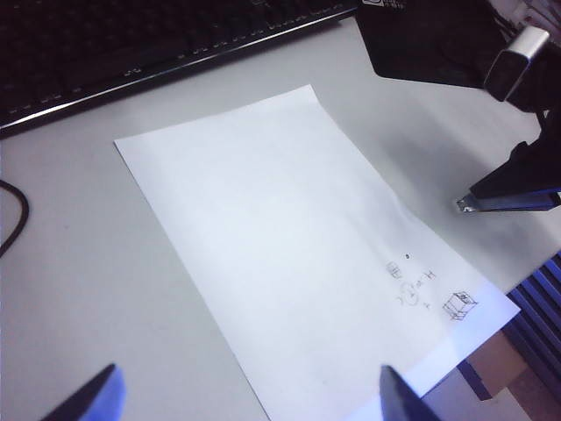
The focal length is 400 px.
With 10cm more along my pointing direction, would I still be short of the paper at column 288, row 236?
yes
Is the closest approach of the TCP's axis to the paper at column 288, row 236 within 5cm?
no
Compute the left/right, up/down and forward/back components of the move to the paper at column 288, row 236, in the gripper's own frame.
right by 0.8cm, down by 9.9cm and forward by 21.5cm
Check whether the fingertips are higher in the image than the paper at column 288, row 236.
no
